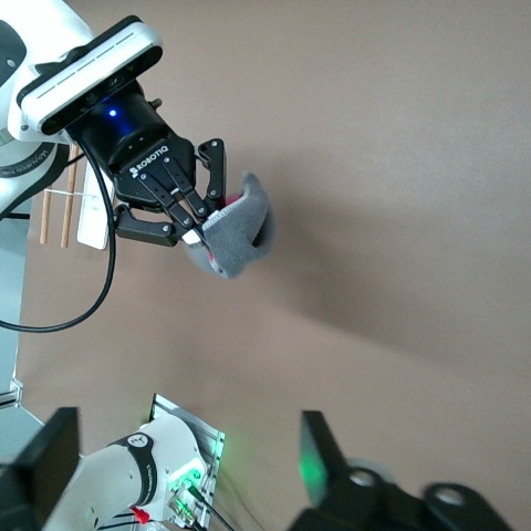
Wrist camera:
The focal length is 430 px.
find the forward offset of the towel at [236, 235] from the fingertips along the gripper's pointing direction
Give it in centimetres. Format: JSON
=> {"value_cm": 24.0}
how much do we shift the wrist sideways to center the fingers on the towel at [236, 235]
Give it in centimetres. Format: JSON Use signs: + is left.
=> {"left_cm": -2.6}
